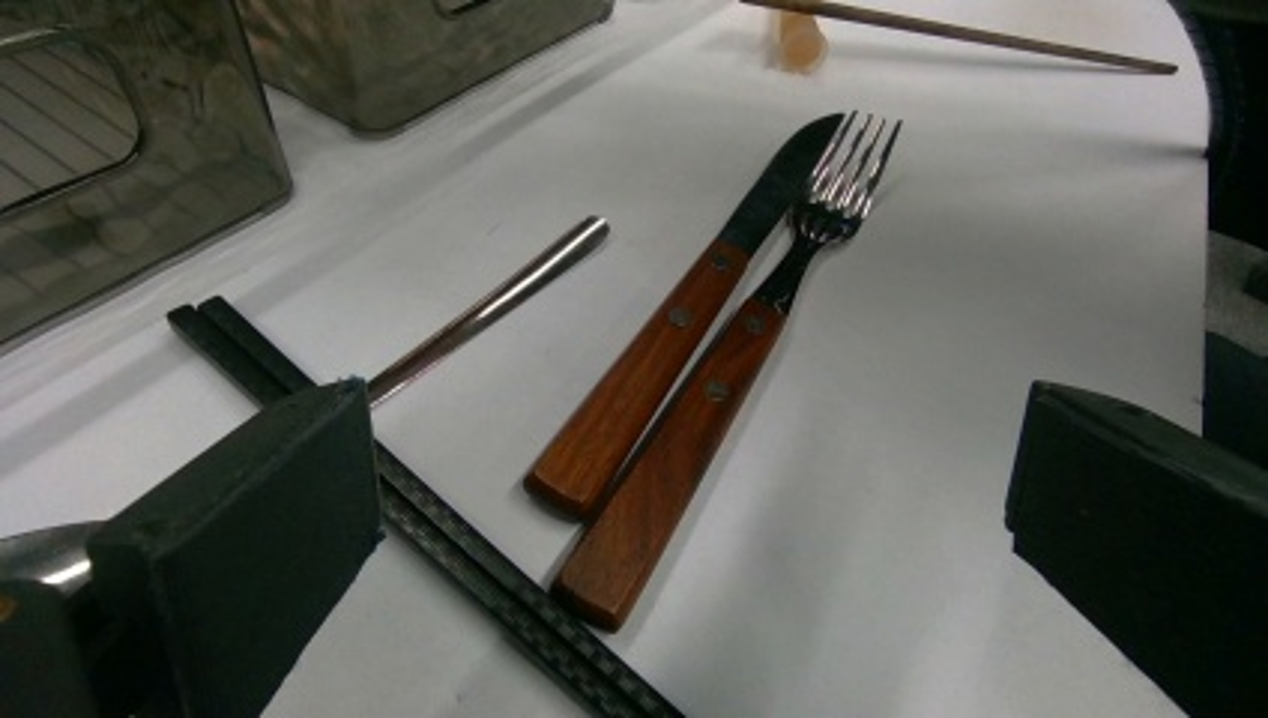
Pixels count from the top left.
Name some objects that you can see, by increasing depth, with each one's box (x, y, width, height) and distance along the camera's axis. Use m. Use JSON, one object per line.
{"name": "fork with wooden handle", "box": [553, 117, 347, 514], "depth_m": 0.129}
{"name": "knife with wooden handle", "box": [523, 114, 320, 404], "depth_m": 0.143}
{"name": "gray translucent plastic bin", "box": [0, 0, 290, 347], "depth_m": 0.151}
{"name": "gray translucent plastic bin", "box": [239, 0, 374, 135], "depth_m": 0.204}

